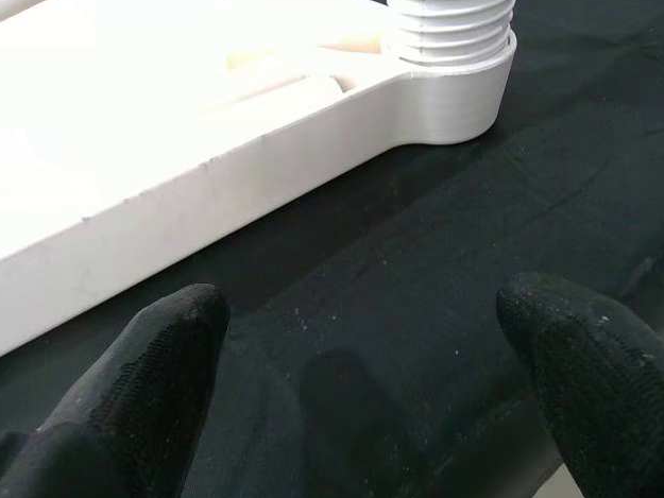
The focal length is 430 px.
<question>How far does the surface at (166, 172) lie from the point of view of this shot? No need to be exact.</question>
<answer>About 167 mm from the camera.</answer>
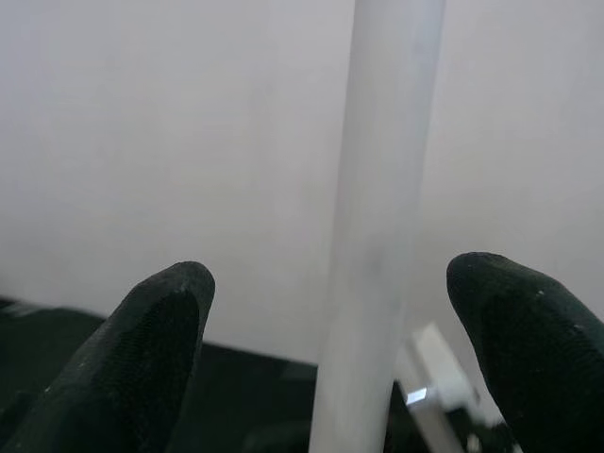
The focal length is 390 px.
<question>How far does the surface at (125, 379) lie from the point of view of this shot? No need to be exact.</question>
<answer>About 60 mm from the camera.</answer>
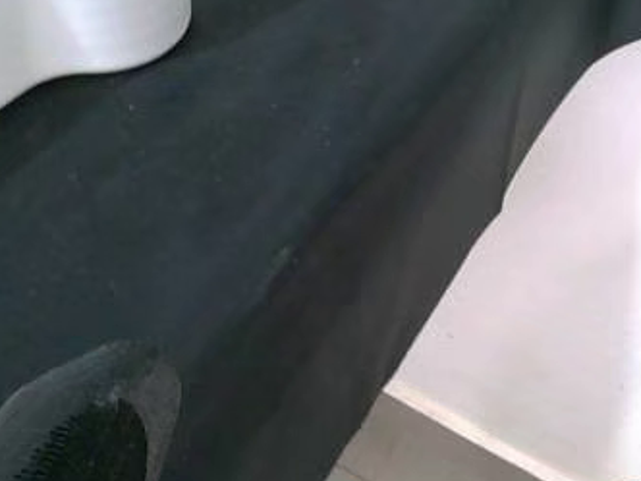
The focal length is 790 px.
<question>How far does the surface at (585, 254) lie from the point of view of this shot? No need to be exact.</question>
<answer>About 640 mm from the camera.</answer>
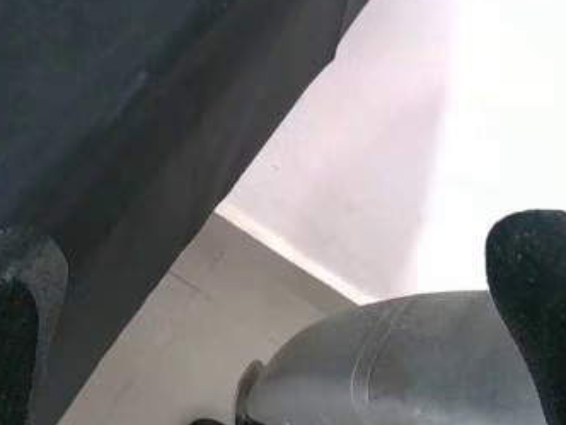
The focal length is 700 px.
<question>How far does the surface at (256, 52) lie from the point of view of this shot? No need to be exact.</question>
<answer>About 265 mm from the camera.</answer>
